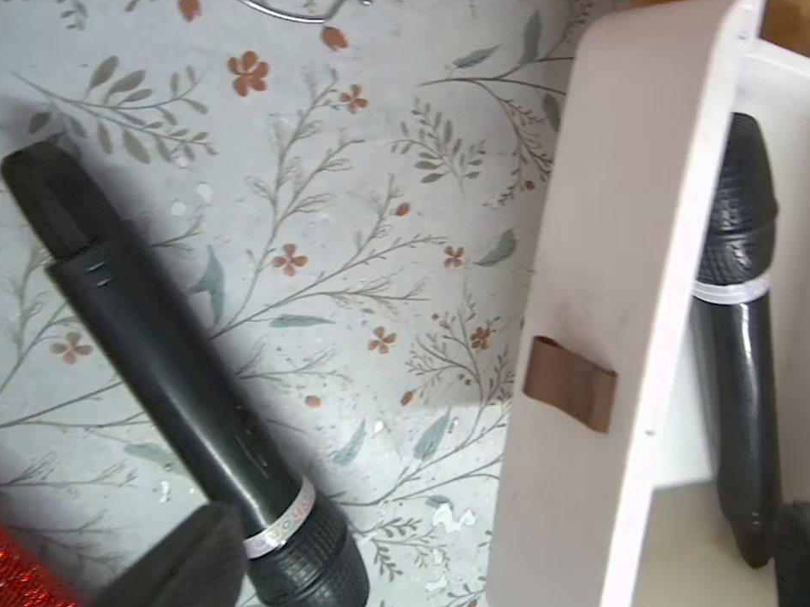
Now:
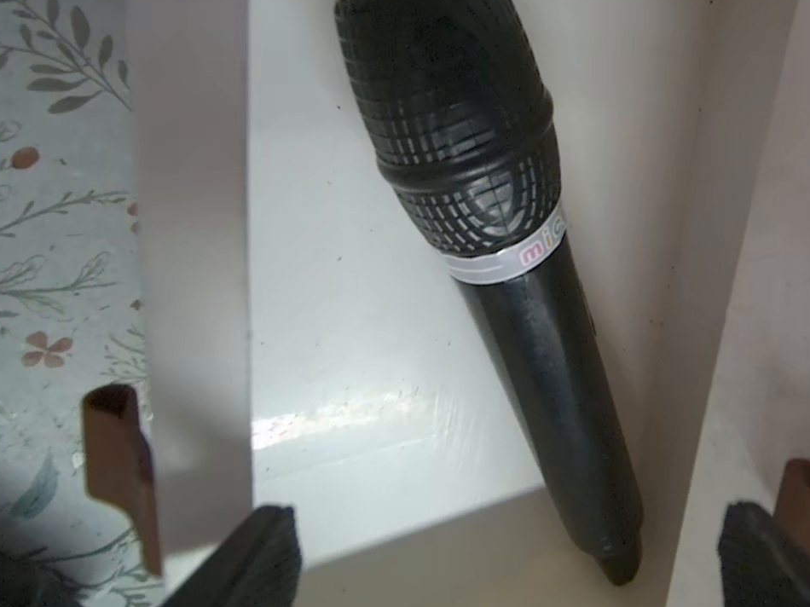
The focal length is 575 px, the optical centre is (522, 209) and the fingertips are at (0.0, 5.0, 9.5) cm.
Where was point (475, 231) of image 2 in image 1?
[730, 271]
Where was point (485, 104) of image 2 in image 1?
[746, 194]
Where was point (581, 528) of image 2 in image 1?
[741, 506]
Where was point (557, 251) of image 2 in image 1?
[766, 292]
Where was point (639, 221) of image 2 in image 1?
[787, 282]
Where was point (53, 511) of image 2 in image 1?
[357, 463]
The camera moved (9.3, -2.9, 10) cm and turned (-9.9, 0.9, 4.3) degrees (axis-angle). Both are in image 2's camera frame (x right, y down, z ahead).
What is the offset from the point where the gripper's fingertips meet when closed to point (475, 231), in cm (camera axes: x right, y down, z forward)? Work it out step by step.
Same point in image 1: (730, 271)
Lens distortion: small
With the camera's turn undone = (730, 271) rotated by (9.9, -0.9, -4.3) degrees = (720, 156)
Shift in x = 720 - 475 = 245 px
Pixels from centre = 720 - 522 = 198 px
Depth = (focal length · move right - pixels from centre · move ahead) / shift = (575 · 9.3 - 198 · 10) / 245 = (5347.5 - 1980) / 245 = 3367.5 / 245 = 13.7 cm
Right of the camera = (x - centre x) · depth / focal length = (475 - 522) · 13.7 / 575 = -1.1 cm
Down from the camera = (y - centre y) · depth / focal length = (231 - 209) · 13.7 / 575 = 0.5 cm
From the fingertips = (right, down, depth) - fingertips = (-1.1, 0.5, 13.7) - (0.0, 5.0, 9.5) = (-1.1, -4.5, 4.2) cm
Between the fingers? no
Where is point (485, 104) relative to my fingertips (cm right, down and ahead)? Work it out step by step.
Same point in image 1: (746, 194)
Lens distortion: small
With the camera's turn undone = (746, 194) rotated by (9.9, -0.9, -4.3) degrees = (735, 77)
Shift in x = 735 - 485 = 250 px
Pixels from centre = 735 - 522 = 213 px
Depth = (focal length · move right - pixels from centre · move ahead) / shift = (575 · 9.3 - 213 · 10) / 250 = (5347.5 - 2130) / 250 = 3217.5 / 250 = 12.9 cm
Right of the camera ≈ -0.8 cm
Down from the camera ≈ -2.2 cm
From the fingertips = (right, down, depth) - fingertips = (-0.8, -2.2, 12.9) - (0.0, 5.0, 9.5) = (-0.8, -7.2, 3.4) cm
Between the fingers? no
